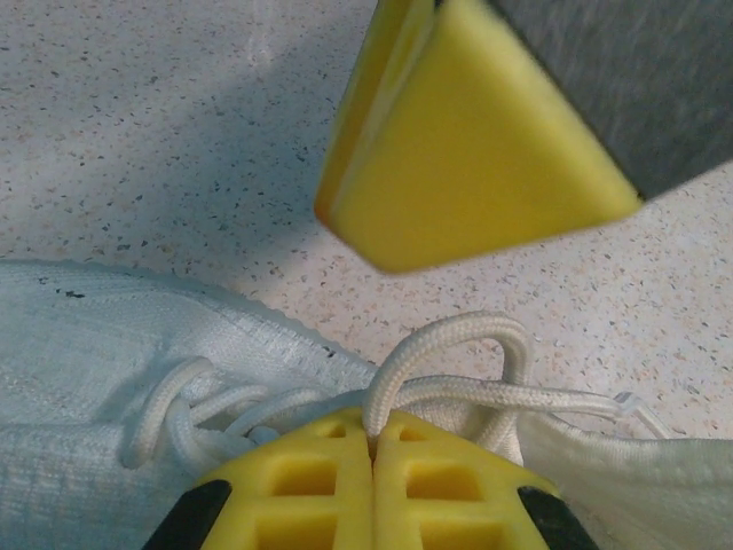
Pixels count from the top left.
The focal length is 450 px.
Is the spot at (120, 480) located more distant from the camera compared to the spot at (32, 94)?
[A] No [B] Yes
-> A
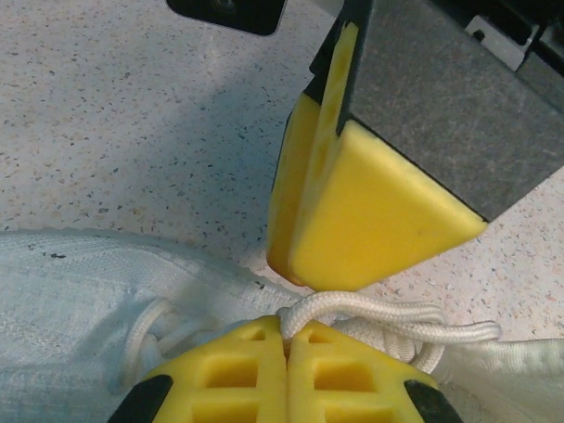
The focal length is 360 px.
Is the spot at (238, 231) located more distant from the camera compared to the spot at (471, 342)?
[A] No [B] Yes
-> B
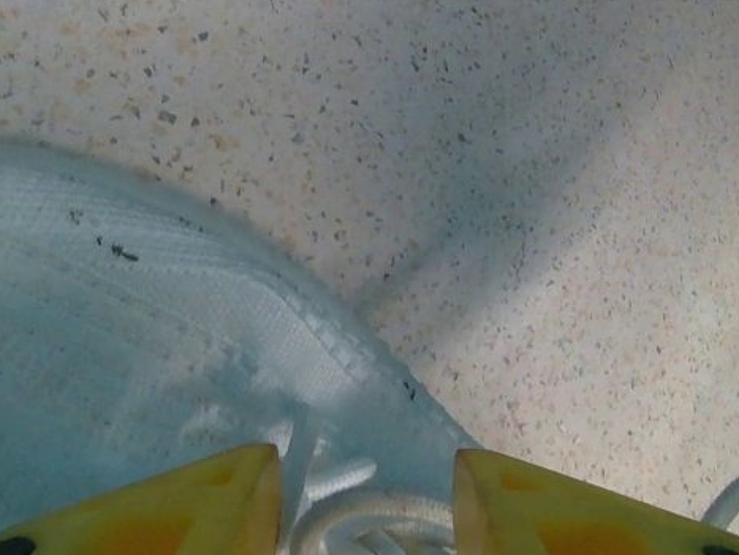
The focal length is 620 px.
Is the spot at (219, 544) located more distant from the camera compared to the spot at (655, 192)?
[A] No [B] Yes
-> A
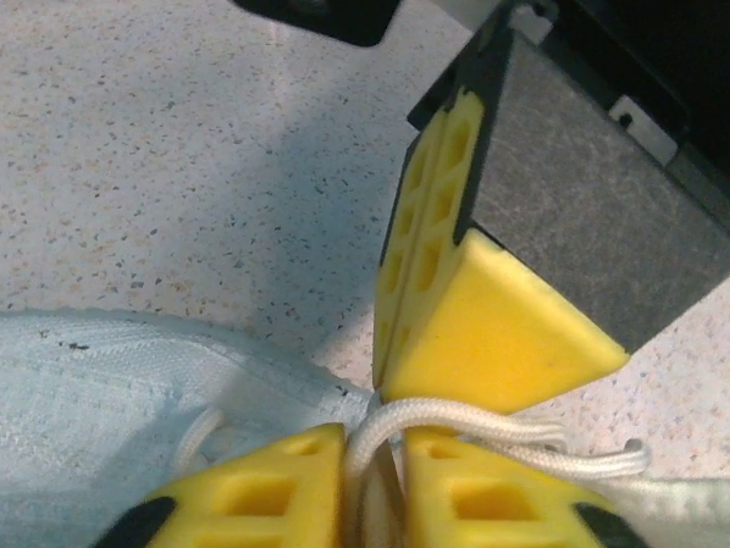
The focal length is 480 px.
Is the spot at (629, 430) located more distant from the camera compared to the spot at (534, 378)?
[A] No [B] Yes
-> B
